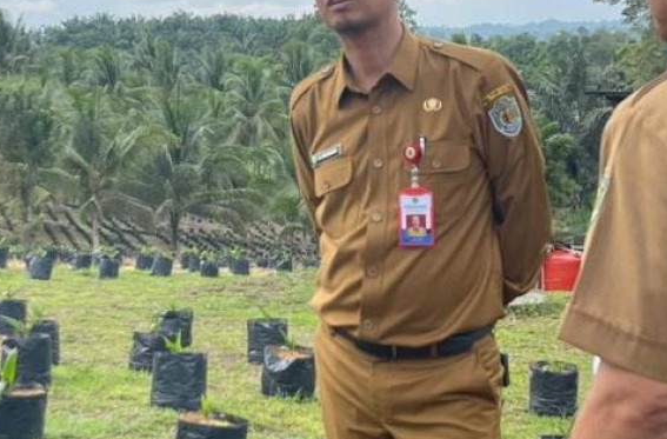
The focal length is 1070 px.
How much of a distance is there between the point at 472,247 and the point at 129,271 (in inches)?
613

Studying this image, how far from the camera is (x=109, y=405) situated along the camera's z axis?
22.3 feet

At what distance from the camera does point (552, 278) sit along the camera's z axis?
12.6 m

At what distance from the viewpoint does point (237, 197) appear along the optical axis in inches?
1099

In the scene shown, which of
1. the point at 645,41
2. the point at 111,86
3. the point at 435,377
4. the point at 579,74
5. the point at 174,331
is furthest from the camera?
the point at 111,86

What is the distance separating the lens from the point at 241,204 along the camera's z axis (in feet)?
92.7

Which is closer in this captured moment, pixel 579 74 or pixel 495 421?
pixel 495 421

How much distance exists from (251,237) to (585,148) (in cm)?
991

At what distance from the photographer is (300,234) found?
3313 cm

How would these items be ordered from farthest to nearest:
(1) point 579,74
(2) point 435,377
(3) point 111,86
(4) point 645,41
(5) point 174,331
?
(3) point 111,86 → (1) point 579,74 → (4) point 645,41 → (5) point 174,331 → (2) point 435,377

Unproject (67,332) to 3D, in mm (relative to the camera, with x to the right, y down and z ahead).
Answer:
(-2510, 1060, 10160)

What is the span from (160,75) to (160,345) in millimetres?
30430

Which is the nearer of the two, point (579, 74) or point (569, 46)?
point (579, 74)

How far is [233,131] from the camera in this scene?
30492mm

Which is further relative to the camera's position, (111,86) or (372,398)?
(111,86)

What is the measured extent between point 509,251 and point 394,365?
46cm

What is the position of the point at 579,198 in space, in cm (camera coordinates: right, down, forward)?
(613, -54, 2662)

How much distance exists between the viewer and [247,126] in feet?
103

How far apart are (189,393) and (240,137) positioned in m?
24.8

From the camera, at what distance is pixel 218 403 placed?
689 centimetres

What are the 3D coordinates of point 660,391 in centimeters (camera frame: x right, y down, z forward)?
(39, 20, 128)

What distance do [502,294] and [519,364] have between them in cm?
659

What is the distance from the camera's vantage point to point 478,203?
2595 mm
